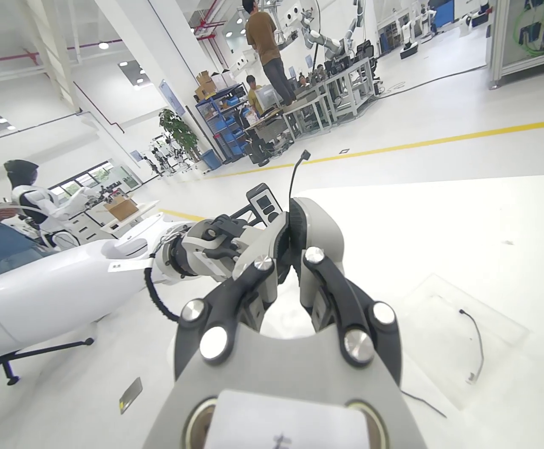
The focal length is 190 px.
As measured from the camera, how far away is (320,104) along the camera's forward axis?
12.291ft

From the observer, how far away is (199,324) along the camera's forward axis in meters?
0.065

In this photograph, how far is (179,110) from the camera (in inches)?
193.40

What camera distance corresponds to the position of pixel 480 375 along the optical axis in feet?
0.648

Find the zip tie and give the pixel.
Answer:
[292, 180]

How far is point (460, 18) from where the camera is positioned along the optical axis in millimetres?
4348

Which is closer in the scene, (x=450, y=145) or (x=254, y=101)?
(x=450, y=145)

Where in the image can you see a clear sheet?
[441, 319]

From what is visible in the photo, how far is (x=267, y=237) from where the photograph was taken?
101 millimetres

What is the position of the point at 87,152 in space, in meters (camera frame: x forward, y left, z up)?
(5.201, 5.506, 1.561)

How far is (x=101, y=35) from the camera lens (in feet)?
15.366

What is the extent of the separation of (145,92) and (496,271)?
26.180 feet

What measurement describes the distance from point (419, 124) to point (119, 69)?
7.561m

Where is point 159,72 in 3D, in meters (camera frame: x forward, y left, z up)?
(4.405, 2.988, 3.195)

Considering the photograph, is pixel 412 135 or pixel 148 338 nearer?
pixel 148 338

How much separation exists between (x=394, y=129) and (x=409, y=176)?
120.9cm

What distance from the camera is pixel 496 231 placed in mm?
306

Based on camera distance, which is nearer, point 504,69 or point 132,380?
point 132,380

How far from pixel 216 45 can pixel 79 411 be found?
8.267 metres

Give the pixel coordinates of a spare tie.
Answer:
[480, 345]
